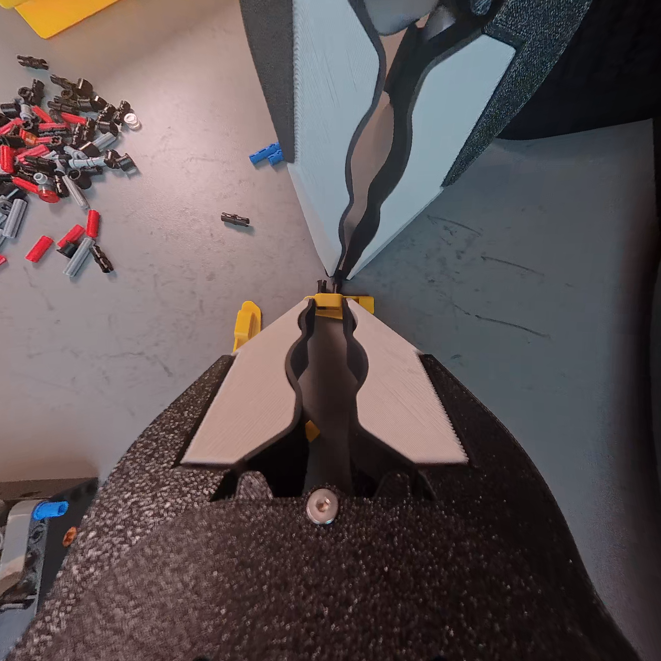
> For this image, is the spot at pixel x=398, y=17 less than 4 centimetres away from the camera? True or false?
false
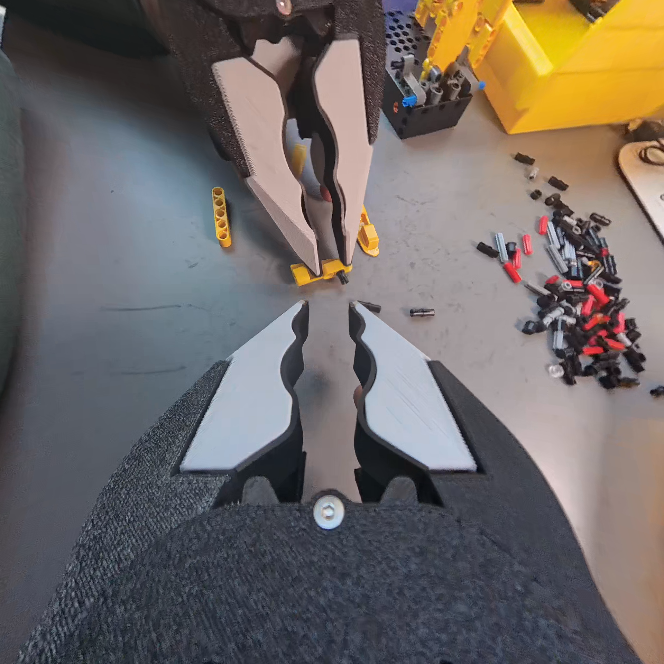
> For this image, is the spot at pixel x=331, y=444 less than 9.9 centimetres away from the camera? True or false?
false
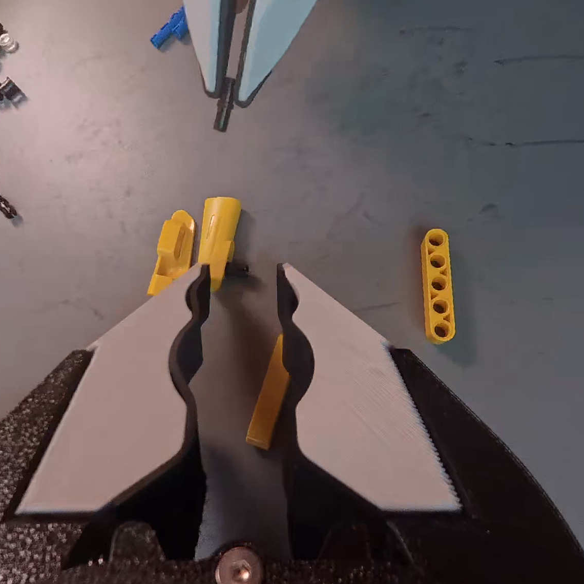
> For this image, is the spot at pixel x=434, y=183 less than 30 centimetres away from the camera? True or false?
true
